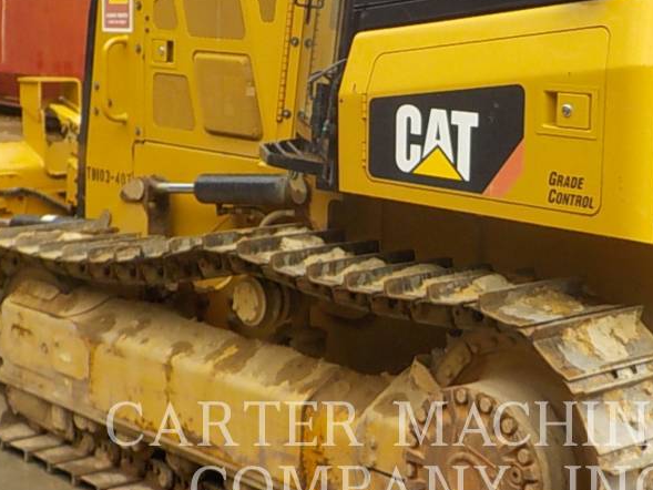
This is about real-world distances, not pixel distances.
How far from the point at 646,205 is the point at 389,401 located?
1152 millimetres

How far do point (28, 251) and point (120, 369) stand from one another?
704 millimetres

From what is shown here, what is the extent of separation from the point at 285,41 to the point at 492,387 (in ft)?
5.80

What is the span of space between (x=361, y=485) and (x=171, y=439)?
1033mm

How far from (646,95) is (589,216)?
36 cm

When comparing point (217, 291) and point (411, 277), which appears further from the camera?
point (217, 291)

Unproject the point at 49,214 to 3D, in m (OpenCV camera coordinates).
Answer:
(-1.41, -0.16, 7.19)

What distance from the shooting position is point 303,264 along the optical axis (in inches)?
170

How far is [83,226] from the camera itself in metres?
5.95

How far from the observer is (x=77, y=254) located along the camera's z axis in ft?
17.8

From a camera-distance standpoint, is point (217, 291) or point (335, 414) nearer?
point (335, 414)

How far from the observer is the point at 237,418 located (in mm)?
4755

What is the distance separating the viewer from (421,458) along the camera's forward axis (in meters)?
3.99

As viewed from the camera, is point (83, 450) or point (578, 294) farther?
point (83, 450)

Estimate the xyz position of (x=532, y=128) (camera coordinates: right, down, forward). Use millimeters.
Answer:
(558, -316, 3716)

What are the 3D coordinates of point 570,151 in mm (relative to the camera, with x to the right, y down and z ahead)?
(643, -246, 3618)

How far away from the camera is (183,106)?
18.8 feet

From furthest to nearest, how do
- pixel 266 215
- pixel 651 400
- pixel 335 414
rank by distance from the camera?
pixel 266 215 → pixel 335 414 → pixel 651 400

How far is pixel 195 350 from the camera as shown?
16.5ft

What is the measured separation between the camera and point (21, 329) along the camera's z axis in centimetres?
582

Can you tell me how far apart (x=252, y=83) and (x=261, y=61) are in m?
0.11

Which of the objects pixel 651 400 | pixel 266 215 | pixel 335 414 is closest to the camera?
pixel 651 400

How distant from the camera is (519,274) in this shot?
4223mm
